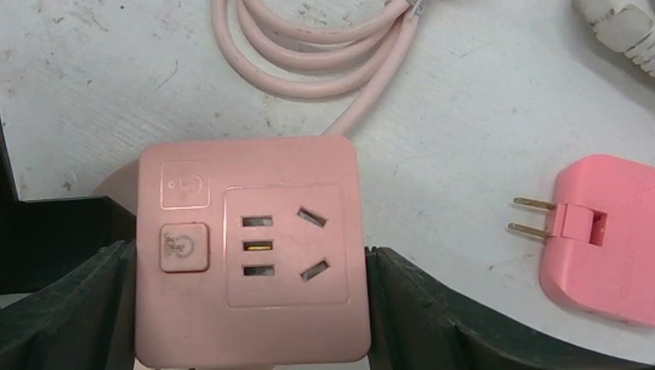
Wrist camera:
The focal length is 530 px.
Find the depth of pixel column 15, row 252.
5.8 inches.
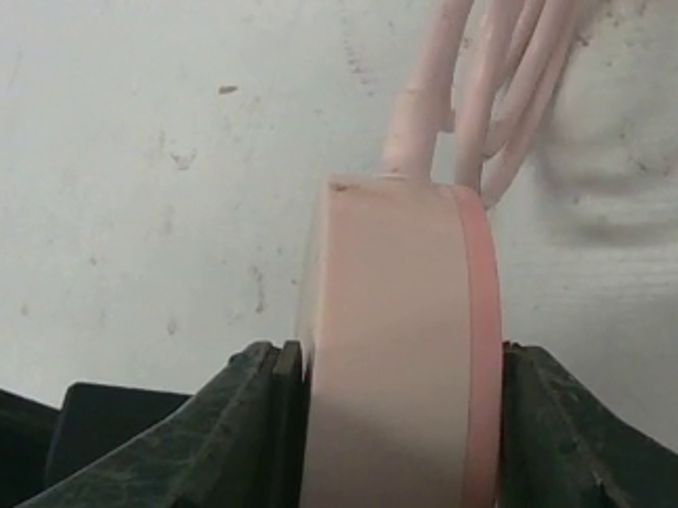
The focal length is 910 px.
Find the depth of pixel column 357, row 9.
14.2 inches.
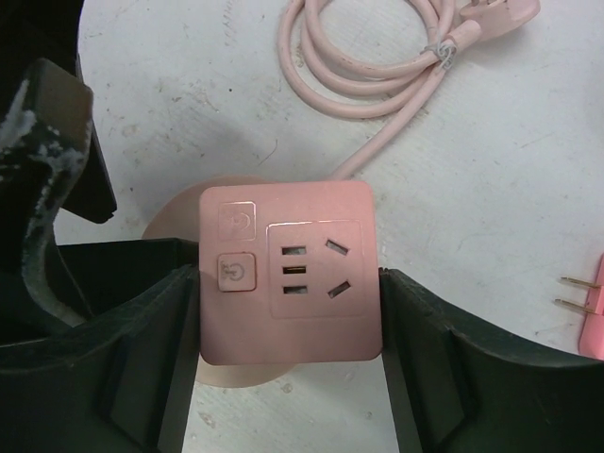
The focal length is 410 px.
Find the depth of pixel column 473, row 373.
2.7 inches.
